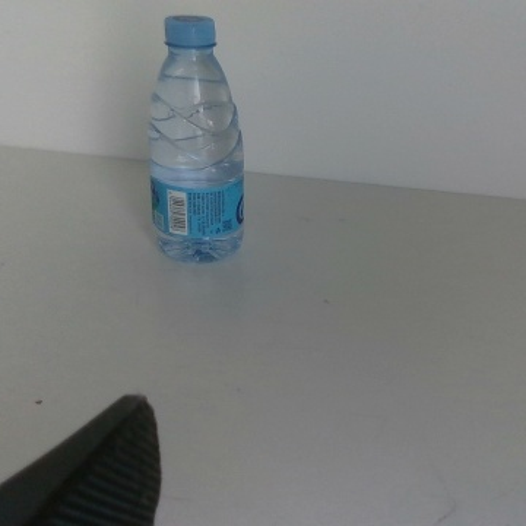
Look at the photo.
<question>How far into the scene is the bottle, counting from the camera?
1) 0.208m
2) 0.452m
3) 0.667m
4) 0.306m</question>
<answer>2</answer>
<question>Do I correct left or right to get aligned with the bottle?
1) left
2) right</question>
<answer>1</answer>
